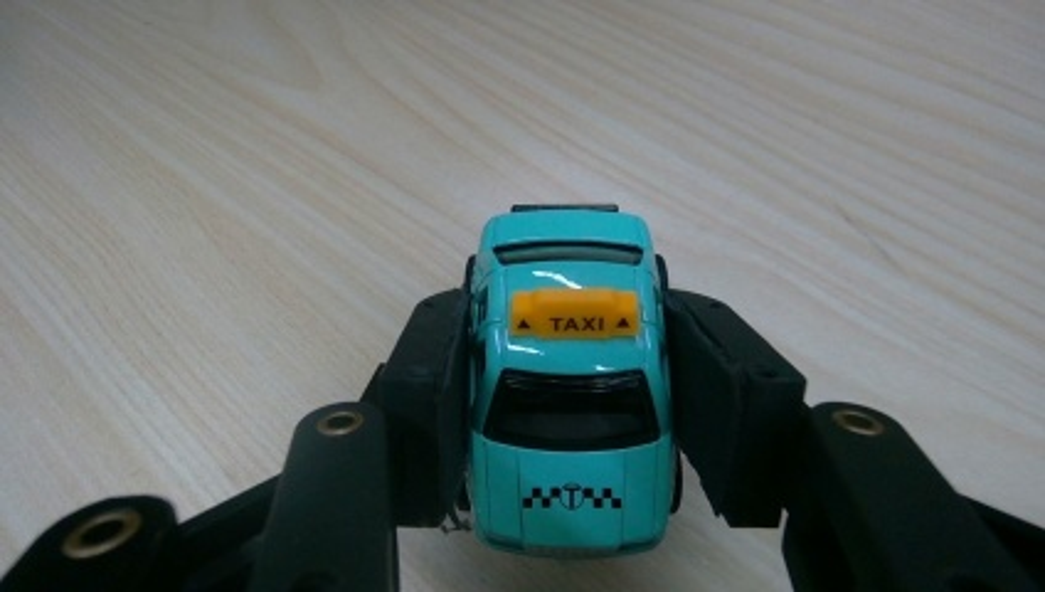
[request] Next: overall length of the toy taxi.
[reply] 5.5 cm.
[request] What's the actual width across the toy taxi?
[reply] 2.9 cm.
